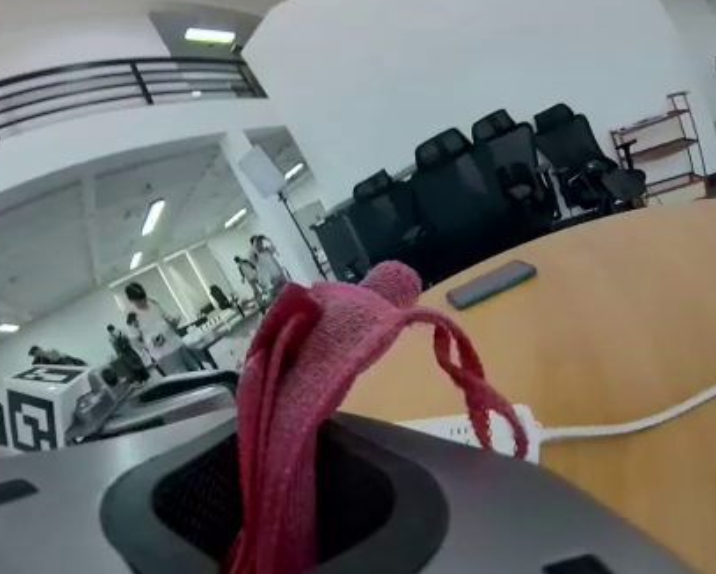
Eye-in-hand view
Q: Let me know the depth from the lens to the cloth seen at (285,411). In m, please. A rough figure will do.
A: Estimated at 0.08 m.
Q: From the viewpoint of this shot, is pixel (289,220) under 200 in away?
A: yes
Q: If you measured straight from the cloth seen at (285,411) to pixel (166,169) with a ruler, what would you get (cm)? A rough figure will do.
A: Estimated: 359 cm.
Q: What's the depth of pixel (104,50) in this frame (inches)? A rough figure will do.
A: Its depth is about 56 in.
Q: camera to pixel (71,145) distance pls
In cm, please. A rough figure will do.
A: The depth is 111 cm.
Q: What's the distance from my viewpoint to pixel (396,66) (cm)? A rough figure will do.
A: I'd say 208 cm.
